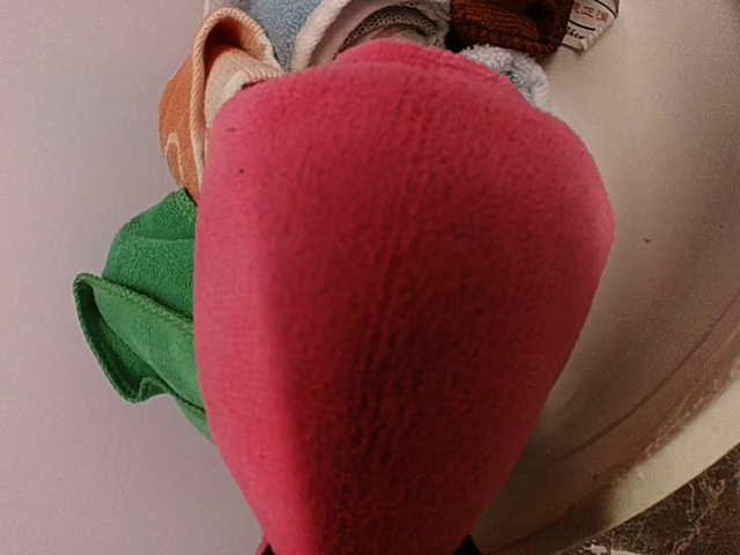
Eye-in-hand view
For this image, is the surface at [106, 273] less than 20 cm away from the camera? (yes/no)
Yes
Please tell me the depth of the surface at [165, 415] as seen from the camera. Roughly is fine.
Roughly 29 cm
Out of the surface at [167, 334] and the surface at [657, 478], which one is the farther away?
The surface at [167, 334]
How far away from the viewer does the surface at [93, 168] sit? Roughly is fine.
Roughly 26 cm
